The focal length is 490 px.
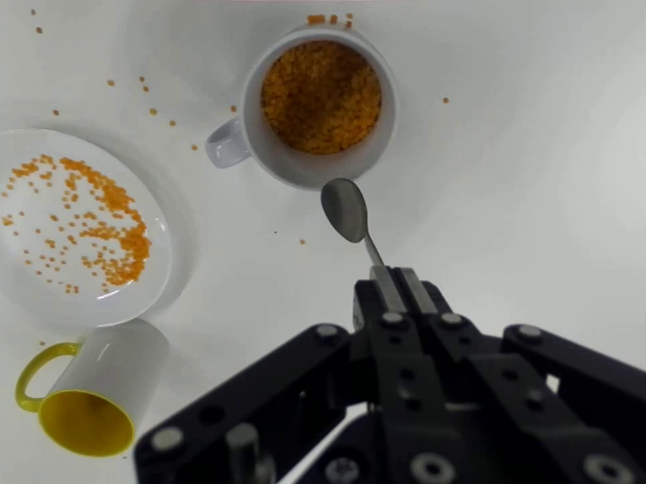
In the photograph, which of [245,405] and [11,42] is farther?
[11,42]

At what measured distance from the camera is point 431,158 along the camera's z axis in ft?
1.226

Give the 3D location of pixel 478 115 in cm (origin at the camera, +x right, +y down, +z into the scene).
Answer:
(11.2, -9.2, 35.9)

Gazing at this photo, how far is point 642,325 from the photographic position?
1.470ft

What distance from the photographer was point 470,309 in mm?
442

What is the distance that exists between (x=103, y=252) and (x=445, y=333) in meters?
0.362

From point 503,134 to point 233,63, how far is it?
20.2 centimetres

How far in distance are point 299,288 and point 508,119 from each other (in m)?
0.215

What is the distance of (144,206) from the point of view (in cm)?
39.1

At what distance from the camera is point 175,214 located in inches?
15.75

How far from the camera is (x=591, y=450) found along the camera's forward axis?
3.12 inches

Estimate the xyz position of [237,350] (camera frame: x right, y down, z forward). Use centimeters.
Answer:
(-8.3, 10.5, 47.1)

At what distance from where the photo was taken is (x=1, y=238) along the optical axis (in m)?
0.410

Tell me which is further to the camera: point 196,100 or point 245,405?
point 196,100

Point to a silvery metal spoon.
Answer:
(346,211)

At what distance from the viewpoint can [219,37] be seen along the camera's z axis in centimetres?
33.4

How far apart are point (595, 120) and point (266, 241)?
0.867ft

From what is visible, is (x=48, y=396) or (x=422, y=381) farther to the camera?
(x=48, y=396)
